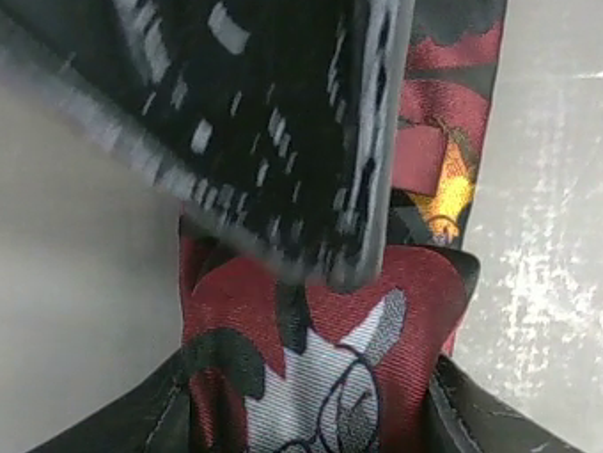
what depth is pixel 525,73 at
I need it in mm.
150 millimeters, roughly.
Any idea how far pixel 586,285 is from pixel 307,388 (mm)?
About 79 millimeters.
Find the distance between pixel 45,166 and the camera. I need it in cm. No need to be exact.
16 centimeters or so.
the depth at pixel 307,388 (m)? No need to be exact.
Depth: 0.10 meters.
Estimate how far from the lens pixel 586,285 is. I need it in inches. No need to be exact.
Close to 6 inches.
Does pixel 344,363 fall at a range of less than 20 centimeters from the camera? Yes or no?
yes
